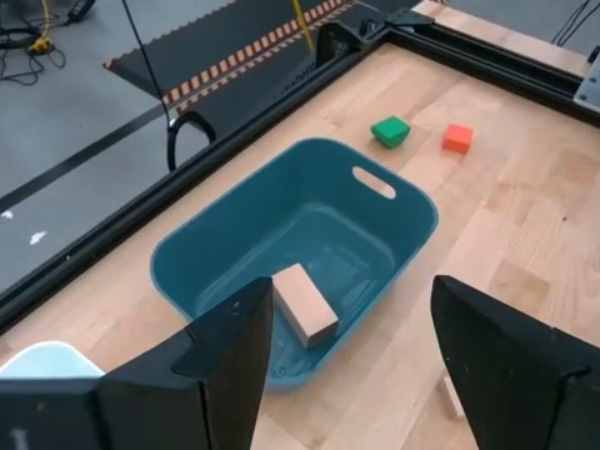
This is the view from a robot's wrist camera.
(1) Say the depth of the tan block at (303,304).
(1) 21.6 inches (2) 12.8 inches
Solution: 2
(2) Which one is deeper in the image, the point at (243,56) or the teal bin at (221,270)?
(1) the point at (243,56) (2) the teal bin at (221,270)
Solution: 1
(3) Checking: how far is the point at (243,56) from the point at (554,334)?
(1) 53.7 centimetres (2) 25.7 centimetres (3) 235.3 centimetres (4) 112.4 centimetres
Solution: 3
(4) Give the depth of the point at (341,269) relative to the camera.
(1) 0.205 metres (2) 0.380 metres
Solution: 2
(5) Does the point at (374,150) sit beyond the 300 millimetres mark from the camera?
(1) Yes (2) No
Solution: 1
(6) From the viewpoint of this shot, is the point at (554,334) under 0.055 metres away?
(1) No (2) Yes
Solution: 1
